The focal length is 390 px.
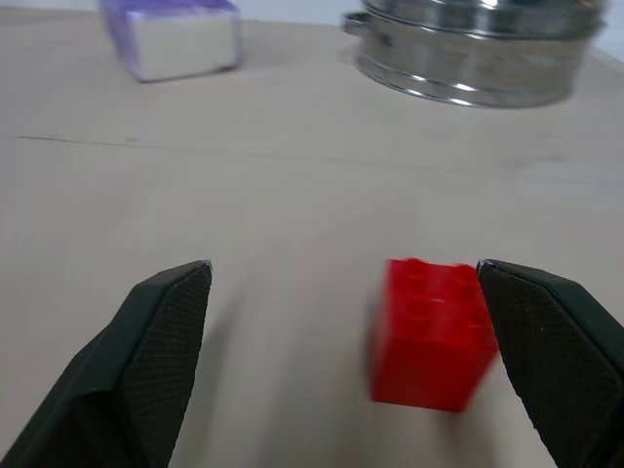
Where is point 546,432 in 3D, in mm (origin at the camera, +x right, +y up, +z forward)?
(45, -38, 73)

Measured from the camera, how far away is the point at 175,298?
0.08m

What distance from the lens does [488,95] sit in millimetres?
324

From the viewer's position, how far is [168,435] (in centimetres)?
7.0

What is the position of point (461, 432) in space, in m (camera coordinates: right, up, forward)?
(0.044, -0.058, 0.111)

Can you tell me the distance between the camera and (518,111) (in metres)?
0.30

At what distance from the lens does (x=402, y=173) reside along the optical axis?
0.742 feet

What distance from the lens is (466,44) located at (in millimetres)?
318

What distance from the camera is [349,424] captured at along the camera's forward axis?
0.11m

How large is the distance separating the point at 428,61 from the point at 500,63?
2.34 inches

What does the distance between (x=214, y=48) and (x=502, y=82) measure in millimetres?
261

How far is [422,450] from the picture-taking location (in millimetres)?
108

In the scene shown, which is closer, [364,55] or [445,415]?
[445,415]

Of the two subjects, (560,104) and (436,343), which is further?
(560,104)

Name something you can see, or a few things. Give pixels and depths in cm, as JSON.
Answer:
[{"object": "red cube", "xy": [429, 331], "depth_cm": 10.0}]

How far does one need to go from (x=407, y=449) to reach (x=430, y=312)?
0.04 metres

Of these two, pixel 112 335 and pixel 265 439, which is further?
pixel 265 439
